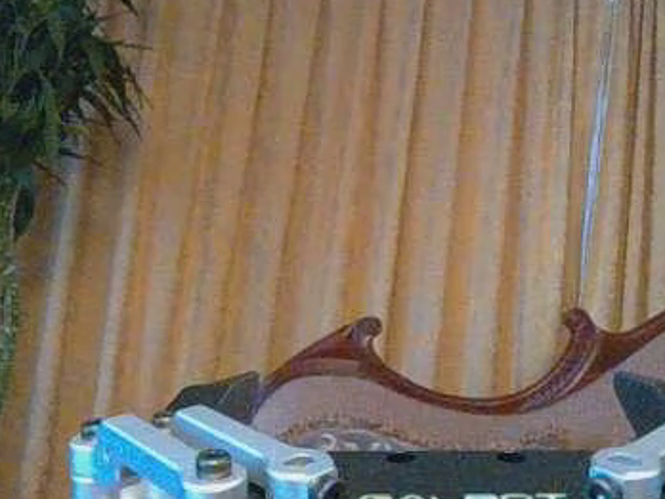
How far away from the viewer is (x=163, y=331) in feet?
8.390

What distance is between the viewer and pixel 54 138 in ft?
5.914

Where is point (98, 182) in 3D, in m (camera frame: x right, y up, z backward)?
(-0.772, 0.226, -2.564)

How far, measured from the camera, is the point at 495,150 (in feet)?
8.214

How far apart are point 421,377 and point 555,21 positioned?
130.1 centimetres

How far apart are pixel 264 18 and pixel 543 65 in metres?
0.971

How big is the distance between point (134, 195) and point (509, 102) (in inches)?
51.10

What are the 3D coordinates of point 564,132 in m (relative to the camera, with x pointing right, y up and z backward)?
(0.791, 0.397, -2.485)

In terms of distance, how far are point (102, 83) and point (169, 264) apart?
2.353 ft

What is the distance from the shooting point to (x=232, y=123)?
2556 mm

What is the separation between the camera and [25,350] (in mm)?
2508

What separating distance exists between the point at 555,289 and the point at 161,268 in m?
1.308

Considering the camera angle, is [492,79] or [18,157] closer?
[18,157]

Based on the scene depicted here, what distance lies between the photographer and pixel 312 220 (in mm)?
2530

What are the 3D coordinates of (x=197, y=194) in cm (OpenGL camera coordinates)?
(-44.5, 18.8, -255.7)

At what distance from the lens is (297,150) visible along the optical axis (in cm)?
254.5

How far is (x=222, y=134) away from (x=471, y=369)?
115.0 centimetres

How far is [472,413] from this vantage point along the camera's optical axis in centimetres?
193.6

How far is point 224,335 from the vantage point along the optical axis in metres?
2.547
